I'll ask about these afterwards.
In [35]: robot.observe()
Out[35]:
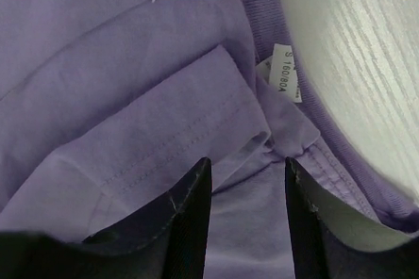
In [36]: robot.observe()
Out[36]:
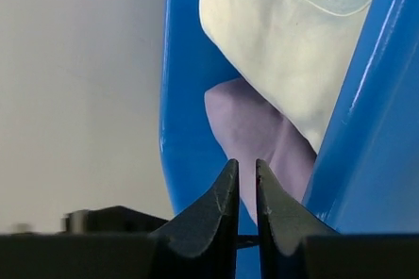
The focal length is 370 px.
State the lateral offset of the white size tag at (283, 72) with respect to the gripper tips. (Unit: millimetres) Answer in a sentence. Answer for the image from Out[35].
The arm's lateral step to align the jaws with the white size tag at (283, 72) is 17 mm to the right.
